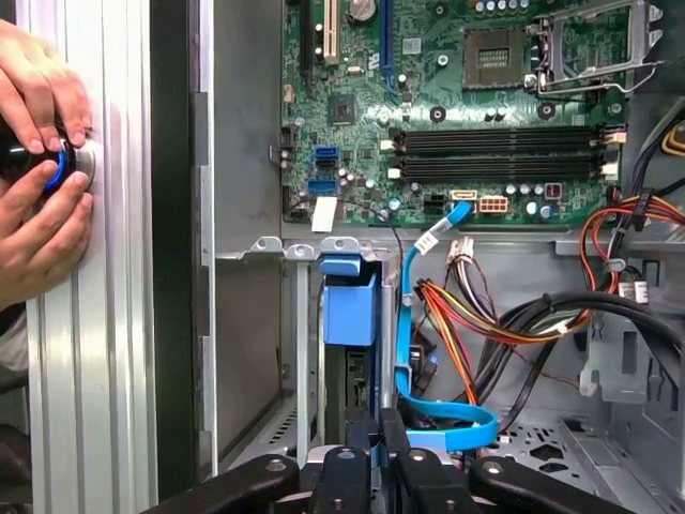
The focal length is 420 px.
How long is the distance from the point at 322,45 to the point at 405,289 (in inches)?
7.73

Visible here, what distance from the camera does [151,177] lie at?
18.5 cm

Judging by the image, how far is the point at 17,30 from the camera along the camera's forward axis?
1.148ft

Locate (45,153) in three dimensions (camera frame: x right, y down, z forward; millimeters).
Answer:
(-252, -92, 355)

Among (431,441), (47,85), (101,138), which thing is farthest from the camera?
(101,138)

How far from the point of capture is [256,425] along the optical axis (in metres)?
0.281

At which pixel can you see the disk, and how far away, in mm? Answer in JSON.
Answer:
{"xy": [349, 311], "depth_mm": 188}

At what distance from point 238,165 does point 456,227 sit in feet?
0.542

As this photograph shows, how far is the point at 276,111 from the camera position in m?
0.330

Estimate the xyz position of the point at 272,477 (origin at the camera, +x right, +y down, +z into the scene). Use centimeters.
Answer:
(-1.7, 5.1, 10.0)

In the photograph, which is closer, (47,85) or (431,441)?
(431,441)

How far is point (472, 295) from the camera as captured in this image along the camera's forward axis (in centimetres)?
29.4

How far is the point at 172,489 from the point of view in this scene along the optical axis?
19.2 centimetres

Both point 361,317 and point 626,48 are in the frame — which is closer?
point 361,317

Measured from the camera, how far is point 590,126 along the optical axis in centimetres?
28.5

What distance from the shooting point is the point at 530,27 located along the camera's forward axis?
0.294m

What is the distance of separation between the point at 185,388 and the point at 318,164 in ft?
0.642

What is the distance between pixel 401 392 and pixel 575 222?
17.4 centimetres
